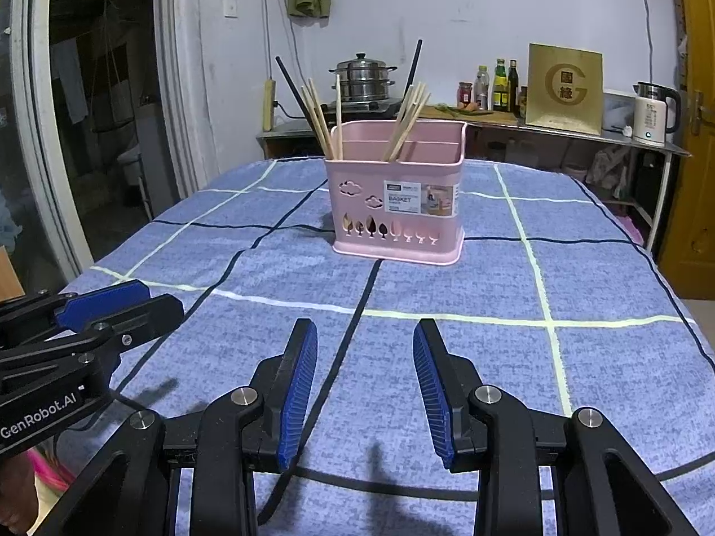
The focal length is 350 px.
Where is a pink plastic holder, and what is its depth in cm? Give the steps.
Pixel: (397, 211)
Opposite edges: (329, 190), (458, 193)
Apparent span = sqrt((458 - 329)^2 + (193 - 190)^2) = 129 px
True span ≈ 13.8 cm
Depth = focal length * true span / apparent span = 350 * 13.8 / 129 = 37.4 cm
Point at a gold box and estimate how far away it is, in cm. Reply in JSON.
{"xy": [563, 76], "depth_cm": 97.1}
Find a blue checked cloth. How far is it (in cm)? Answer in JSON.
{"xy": [563, 315], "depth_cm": 26.7}
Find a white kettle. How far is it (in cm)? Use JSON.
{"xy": [648, 112], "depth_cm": 88.9}
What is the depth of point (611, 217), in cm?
44.3
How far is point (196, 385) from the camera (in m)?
0.23
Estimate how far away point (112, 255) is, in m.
0.44
